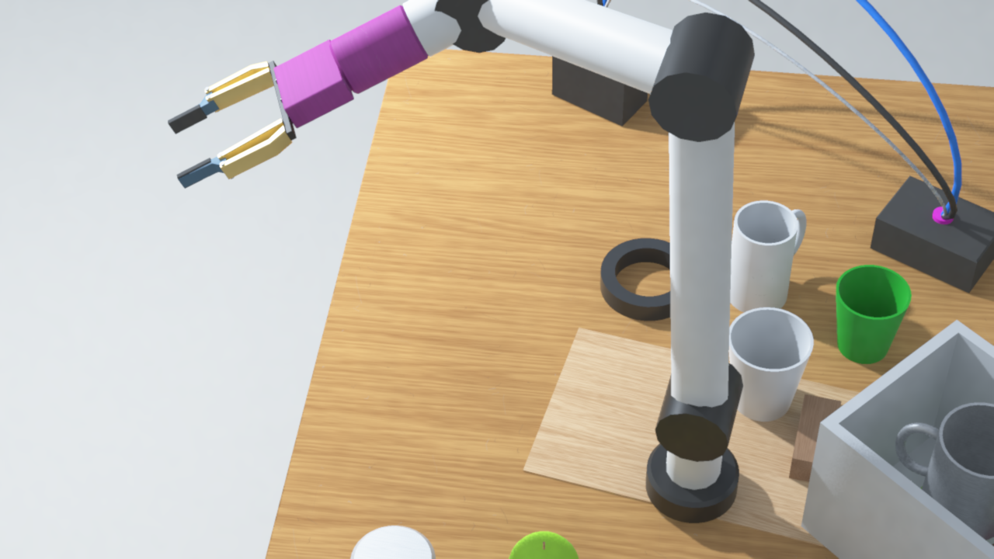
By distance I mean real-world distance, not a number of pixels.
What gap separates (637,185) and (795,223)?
0.267m

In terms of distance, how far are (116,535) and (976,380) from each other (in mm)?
1595

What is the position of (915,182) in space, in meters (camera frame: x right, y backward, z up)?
(0.491, -2.098, 0.114)

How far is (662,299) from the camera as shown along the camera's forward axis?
6.621ft

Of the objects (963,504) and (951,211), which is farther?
(951,211)

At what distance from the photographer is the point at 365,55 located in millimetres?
1671

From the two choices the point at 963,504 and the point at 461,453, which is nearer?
the point at 963,504

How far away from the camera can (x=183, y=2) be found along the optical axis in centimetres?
385.5

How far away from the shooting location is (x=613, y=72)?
59.81 inches

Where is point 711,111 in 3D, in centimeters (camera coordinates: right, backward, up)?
(17.3, -143.7, 13.5)

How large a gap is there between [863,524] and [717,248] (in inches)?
13.82

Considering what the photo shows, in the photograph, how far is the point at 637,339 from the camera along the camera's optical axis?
2009mm

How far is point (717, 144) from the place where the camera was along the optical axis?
1485 mm

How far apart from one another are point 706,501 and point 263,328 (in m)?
1.540

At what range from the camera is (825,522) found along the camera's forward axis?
1.788 m

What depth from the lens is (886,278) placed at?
196.3cm

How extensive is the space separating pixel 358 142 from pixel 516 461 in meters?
1.737

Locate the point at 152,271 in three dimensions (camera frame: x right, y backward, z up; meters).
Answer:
(-0.638, -3.311, 0.015)

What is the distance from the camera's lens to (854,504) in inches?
68.13

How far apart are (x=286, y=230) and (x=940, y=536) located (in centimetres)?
194.1

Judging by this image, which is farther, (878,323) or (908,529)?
(878,323)
